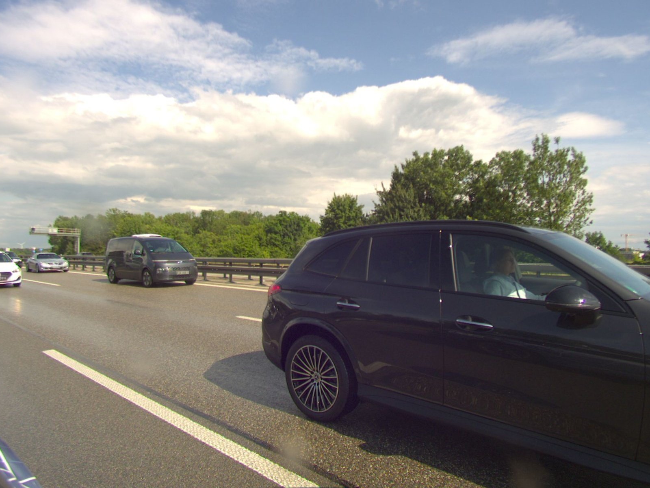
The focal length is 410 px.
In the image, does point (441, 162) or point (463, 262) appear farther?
point (441, 162)

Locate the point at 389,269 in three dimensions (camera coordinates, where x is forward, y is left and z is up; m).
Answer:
(3.76, -0.59, -0.22)

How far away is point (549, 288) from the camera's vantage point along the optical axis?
2390mm

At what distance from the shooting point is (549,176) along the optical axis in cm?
3248

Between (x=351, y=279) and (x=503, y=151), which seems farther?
(x=503, y=151)

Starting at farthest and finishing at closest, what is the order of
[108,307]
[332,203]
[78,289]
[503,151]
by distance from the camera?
[332,203] → [503,151] → [78,289] → [108,307]

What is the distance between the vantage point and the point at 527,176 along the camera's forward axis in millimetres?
33475

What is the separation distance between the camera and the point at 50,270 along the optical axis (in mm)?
26002

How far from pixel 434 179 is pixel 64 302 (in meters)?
38.5

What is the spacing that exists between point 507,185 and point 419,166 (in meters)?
8.82

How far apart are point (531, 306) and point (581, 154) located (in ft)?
113

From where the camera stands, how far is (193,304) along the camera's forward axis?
10.6 meters

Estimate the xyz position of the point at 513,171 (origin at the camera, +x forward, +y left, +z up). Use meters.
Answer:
(38.16, -17.56, 6.61)

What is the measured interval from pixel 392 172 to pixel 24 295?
37695 mm

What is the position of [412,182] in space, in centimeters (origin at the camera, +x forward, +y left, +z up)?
(4374, -944, 644)

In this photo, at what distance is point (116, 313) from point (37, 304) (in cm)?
352

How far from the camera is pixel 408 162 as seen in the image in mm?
45298

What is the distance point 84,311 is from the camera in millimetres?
9525

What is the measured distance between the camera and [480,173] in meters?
38.0

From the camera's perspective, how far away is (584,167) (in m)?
32.5

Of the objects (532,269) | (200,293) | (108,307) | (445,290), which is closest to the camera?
(532,269)

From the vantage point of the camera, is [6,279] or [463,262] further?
[6,279]

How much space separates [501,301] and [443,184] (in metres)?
36.8
